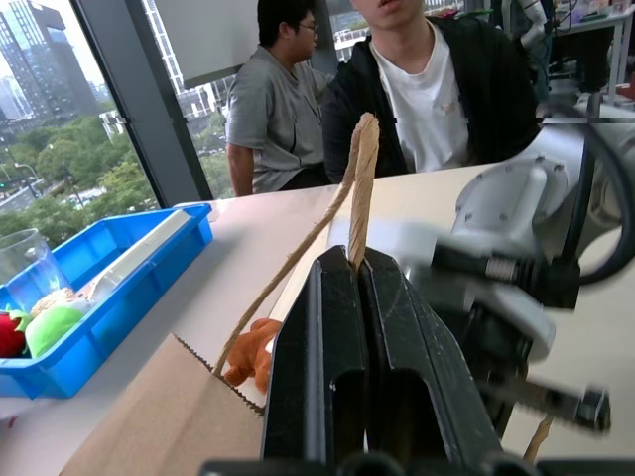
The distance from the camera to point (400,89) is 34.3 in.
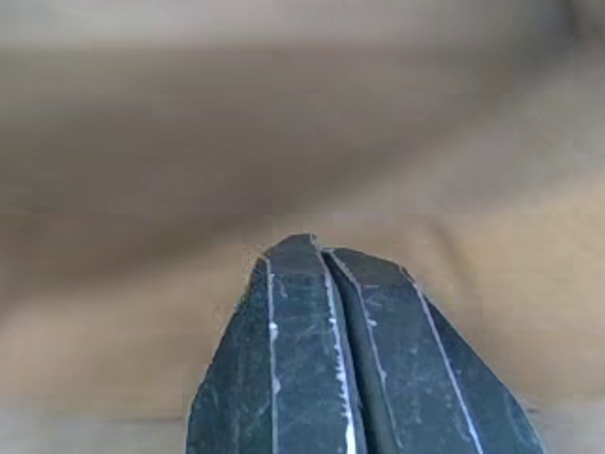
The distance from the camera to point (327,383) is 2.7 in.
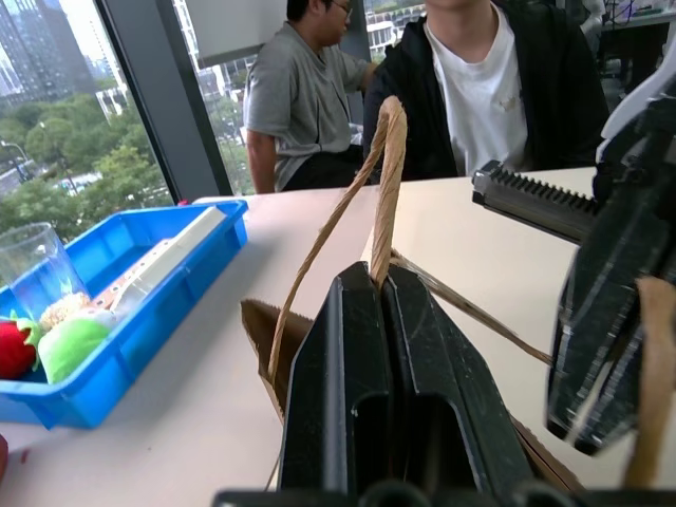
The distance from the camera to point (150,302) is 15.5 in.
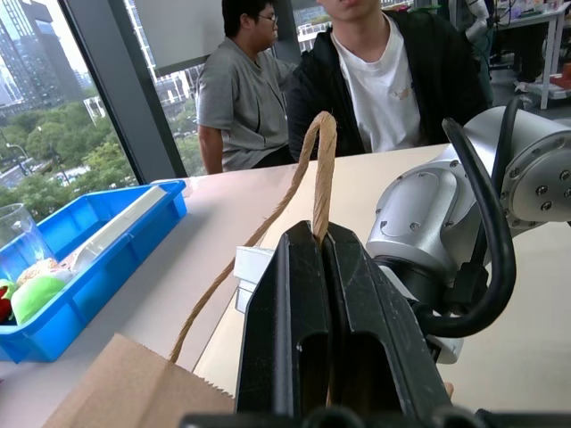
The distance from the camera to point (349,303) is 2.5 in.
